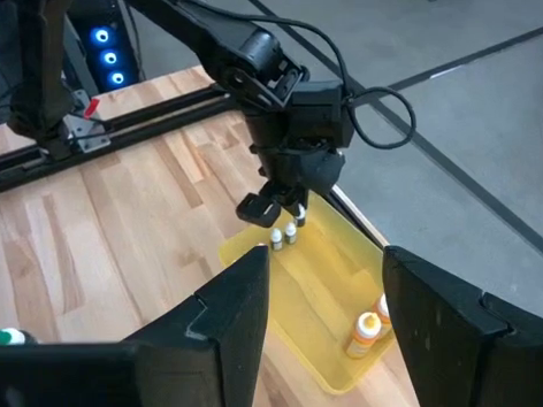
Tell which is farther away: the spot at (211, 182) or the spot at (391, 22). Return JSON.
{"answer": "spot at (391, 22)"}
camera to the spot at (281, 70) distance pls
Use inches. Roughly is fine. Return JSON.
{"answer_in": 17}
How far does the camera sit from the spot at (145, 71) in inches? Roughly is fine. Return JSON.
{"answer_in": 92}
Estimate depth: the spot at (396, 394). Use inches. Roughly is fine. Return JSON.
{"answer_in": 19}
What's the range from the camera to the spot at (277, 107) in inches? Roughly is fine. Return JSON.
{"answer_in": 16}
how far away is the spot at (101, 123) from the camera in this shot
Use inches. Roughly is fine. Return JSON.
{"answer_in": 30}
